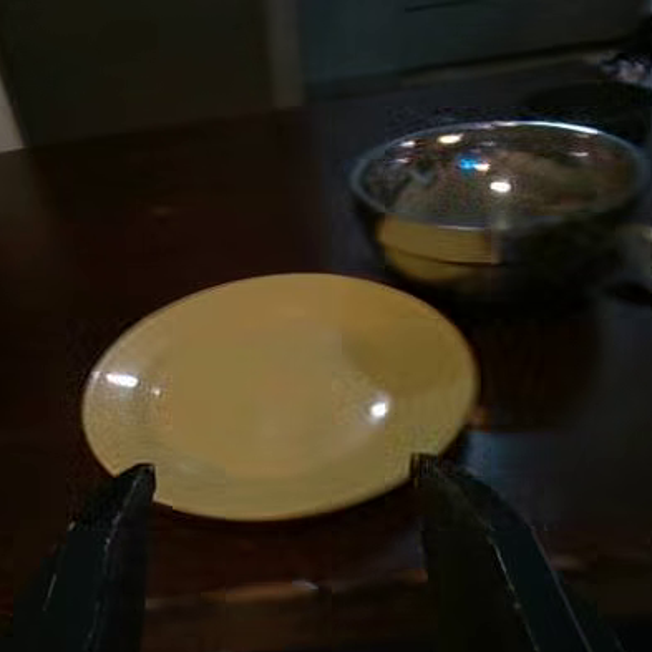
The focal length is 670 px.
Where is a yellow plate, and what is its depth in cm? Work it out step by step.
Position in the image: (282, 397)
Edge pixels: (83, 421), (475, 372)
Size in pixels = sqrt((475 - 83)**2 + (421 - 372)**2) = 395 px
True size ~ 20.9 cm
Depth = focal length * true size / size in pixels = 670 * 20.9 / 395 = 35.5 cm
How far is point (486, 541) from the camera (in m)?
0.082
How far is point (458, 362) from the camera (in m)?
0.357
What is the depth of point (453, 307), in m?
0.420
